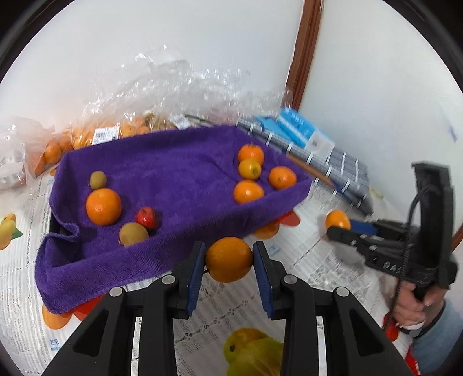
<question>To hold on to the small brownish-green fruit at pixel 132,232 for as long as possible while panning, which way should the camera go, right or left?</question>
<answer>left</answer>
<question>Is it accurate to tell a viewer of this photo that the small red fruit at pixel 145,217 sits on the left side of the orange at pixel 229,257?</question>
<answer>yes</answer>
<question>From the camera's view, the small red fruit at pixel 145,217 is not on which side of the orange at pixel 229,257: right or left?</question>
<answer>right</answer>
